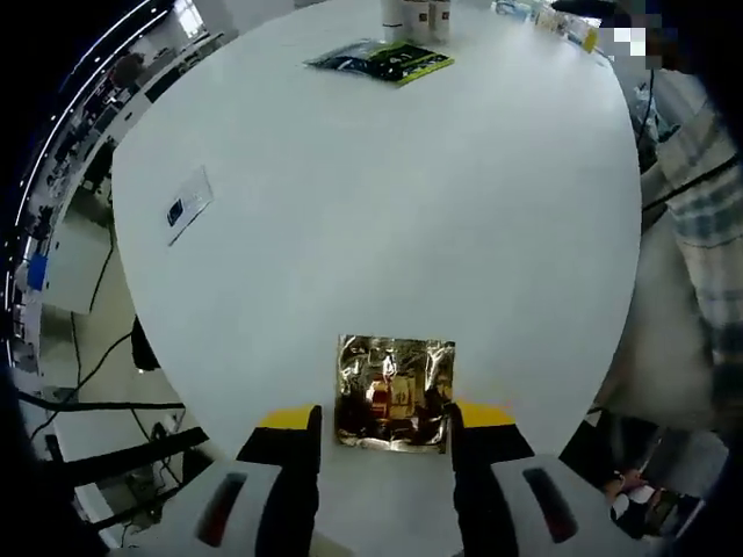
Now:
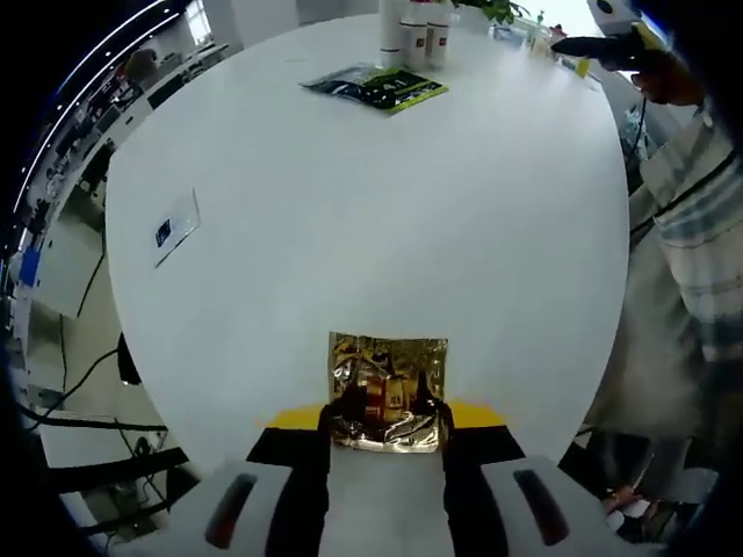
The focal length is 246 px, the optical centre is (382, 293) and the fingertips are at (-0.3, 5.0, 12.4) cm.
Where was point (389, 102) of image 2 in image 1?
[396, 75]
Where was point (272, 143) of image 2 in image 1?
[280, 119]
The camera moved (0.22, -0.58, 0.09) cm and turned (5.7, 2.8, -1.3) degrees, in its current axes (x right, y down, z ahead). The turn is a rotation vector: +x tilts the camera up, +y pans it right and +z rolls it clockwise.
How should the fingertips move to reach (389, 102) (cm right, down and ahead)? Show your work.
In image 1: (396, 75)
Lens distortion: too large to triangulate
Estimated depth ≈ 19.7 cm
Right of the camera ≈ 0.7 cm
Down from the camera ≈ -19.8 cm
From the fingertips = (right, down, depth) − fingertips = (0.7, -19.8, 19.7) − (-0.3, 5.0, 12.4) = (1.0, -24.8, 7.3) cm
Is that point where the fingertips would close? no
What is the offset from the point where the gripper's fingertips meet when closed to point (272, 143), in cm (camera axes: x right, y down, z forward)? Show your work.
In image 1: (280, 119)
Lens distortion: too large to triangulate
Estimated depth ≈ 18.3 cm
Right of the camera ≈ -10.4 cm
Down from the camera ≈ -14.3 cm
From the fingertips = (right, down, depth) − fingertips = (-10.4, -14.3, 18.3) − (-0.3, 5.0, 12.4) = (-10.1, -19.3, 5.9) cm
Is that point where the fingertips would close? no
